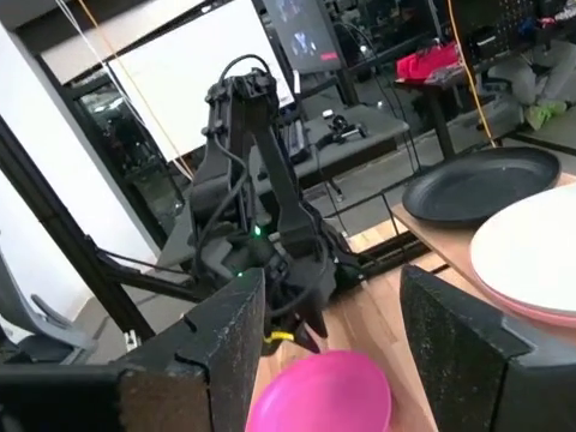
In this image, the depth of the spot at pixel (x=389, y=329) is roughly 0.59 metres.
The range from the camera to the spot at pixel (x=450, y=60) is 2.38 metres.
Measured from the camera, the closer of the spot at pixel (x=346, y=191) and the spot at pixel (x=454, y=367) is the spot at pixel (x=454, y=367).
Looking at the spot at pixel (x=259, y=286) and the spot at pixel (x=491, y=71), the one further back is the spot at pixel (x=491, y=71).
